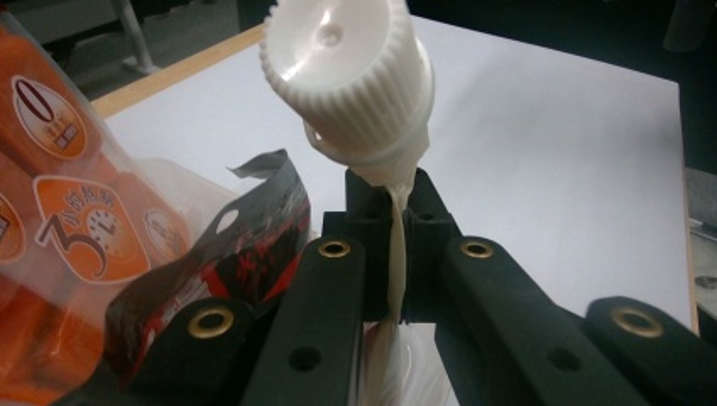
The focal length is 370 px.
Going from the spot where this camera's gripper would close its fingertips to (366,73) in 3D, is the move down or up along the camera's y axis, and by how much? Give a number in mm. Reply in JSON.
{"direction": "up", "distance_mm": 18}

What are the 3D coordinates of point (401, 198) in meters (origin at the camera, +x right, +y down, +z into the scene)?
(0.011, -0.001, 0.091)

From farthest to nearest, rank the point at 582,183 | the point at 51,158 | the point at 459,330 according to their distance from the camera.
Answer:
the point at 582,183 → the point at 51,158 → the point at 459,330

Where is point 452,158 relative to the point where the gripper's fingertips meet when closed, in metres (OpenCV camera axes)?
(0.084, -0.038, 0.238)

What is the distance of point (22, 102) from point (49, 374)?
107mm

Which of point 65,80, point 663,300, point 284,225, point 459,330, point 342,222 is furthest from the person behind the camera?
point 663,300

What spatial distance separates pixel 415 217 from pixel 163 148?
31.7cm

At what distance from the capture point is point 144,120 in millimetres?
360

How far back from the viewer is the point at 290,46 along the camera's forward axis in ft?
0.231

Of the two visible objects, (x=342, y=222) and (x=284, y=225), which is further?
(x=284, y=225)

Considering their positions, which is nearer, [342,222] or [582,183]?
[342,222]

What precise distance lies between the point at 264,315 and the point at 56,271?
11.1 centimetres

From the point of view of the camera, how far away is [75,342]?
0.418 feet

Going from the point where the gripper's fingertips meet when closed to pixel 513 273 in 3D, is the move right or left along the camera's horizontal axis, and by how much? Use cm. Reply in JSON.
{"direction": "right", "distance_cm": 2.5}

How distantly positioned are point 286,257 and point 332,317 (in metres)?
0.074

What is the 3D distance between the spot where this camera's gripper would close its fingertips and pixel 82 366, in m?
0.121

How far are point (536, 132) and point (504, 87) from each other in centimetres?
9.4

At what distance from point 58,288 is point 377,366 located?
0.116 metres

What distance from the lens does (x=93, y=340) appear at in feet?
0.436

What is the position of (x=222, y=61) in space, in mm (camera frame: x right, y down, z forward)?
(-169, -176, 454)

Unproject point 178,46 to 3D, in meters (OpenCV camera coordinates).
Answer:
(-0.934, -0.813, 1.890)

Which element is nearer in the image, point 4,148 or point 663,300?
point 4,148

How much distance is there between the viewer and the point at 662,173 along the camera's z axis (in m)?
0.347

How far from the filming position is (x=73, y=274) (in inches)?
5.34

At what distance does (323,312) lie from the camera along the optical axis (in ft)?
0.200

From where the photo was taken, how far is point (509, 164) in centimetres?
34.2

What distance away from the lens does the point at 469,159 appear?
13.56 inches
